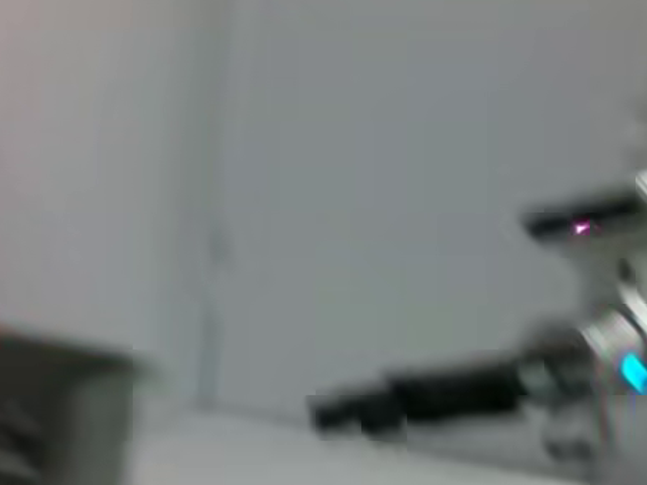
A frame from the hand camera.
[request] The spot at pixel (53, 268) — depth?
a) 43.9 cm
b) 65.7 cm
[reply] b
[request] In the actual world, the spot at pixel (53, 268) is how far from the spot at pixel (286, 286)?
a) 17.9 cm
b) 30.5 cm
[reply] b
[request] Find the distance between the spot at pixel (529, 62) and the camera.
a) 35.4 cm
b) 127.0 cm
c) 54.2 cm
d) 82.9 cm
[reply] d
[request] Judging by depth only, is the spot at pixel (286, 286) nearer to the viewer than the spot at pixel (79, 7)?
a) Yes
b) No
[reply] b
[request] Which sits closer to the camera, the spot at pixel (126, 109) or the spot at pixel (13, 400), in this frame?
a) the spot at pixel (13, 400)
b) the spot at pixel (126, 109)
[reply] a
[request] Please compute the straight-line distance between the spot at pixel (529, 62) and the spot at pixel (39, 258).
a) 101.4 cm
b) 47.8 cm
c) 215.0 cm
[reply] b
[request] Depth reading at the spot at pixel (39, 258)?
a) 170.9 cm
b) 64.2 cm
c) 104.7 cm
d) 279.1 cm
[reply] b
